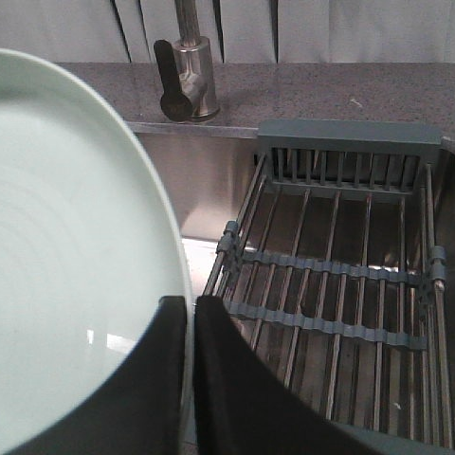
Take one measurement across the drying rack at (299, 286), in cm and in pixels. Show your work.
Physical size ≈ 19.4 cm
Endpoints: (205, 290), (444, 280)
Size in the image = sqrt((444 - 205)^2 + (290 - 280)^2) = 239 px
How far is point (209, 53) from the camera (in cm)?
57.4
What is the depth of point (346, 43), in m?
0.651
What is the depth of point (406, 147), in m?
0.506
